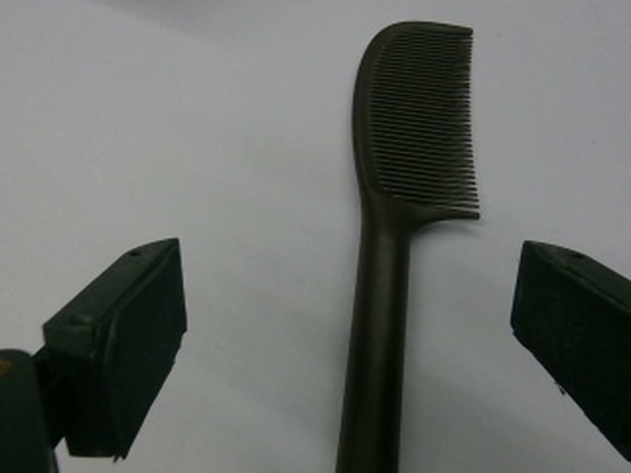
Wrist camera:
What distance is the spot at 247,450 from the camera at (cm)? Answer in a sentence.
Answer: The depth is 14.3 cm.
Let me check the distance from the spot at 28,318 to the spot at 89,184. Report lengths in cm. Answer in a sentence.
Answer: That's roughly 6.0 cm.
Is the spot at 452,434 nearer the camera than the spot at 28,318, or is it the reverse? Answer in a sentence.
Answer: The spot at 452,434 sits closer.
